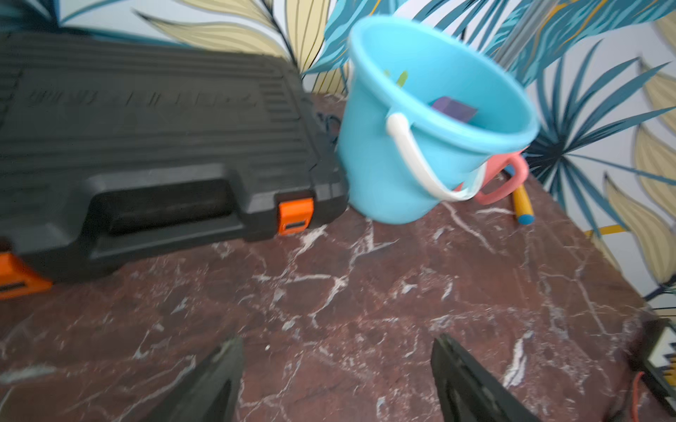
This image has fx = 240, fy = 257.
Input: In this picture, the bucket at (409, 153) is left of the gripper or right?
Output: Right
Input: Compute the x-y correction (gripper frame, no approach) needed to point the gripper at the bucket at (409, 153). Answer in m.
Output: Right: 0.062 m, up: 0.037 m
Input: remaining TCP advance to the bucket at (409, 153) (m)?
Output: 0.139 m
